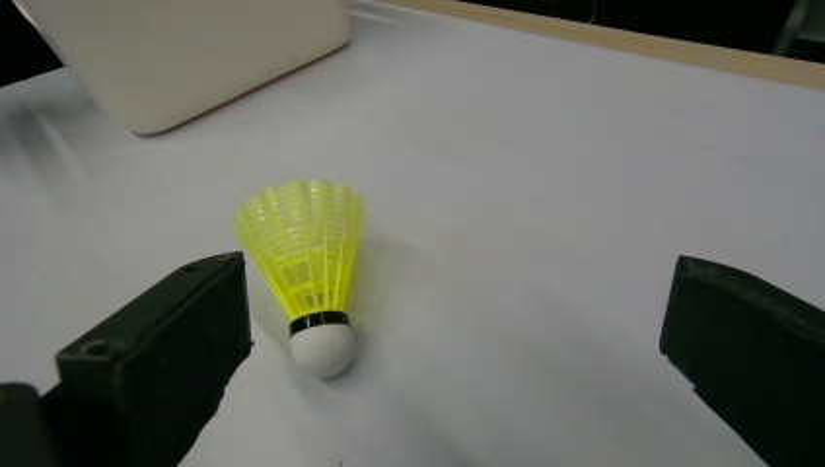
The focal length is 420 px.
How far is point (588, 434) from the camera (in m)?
0.150
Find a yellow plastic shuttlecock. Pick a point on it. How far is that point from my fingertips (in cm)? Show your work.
Where the fingertips would meet: pixel (445, 258), depth ≈ 11.2 cm
Yellow plastic shuttlecock: pixel (298, 222), depth ≈ 18.8 cm
Ahead = object depth - fingertip depth = 18.8 - 11.2 = 7.6 cm
Right of the fingertips ≈ -5.9 cm
Down from the fingertips ≈ -1.1 cm
Straight-line distance = √(ahead² + right² + down²) = √(7.6² + (-5.9)² + (-1.1)²) = 9.7 cm
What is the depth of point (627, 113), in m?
0.291
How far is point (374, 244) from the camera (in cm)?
23.4
